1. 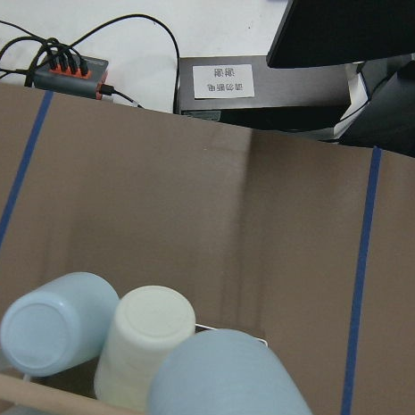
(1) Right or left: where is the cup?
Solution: Left.
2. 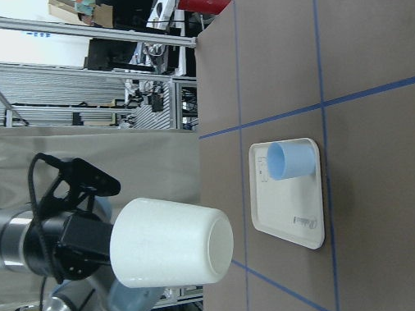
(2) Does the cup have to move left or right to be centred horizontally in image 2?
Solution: Left.
